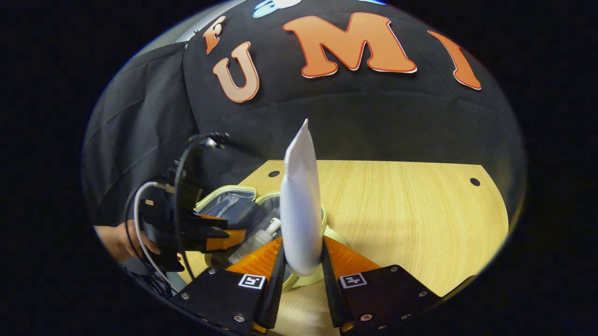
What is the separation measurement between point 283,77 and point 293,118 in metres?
0.187

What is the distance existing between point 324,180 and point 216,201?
1.328 feet

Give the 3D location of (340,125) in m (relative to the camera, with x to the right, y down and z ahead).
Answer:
(0.140, -0.187, 0.486)

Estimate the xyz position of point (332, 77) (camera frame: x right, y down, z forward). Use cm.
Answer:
(9.7, -33.1, 36.4)

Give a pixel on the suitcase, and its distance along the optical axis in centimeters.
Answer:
[224,198], 49.3 centimeters

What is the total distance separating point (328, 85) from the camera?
389 mm

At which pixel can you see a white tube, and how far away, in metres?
[300,201], 0.094 metres

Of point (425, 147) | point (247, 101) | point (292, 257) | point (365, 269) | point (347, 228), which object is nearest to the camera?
point (365, 269)

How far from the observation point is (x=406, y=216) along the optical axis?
0.301 metres

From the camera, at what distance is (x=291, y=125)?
0.560 meters

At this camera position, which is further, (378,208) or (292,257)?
(378,208)

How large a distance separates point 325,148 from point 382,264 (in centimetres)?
49.5

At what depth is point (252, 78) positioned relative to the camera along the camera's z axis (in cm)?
44.9

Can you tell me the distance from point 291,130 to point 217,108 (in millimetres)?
423

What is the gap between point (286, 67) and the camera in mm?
384

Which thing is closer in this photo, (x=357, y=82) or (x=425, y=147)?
(x=357, y=82)

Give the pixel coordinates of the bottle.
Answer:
(257, 240)

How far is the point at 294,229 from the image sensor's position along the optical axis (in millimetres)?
97

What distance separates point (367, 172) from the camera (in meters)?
0.505

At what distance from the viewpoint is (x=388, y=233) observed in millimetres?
281
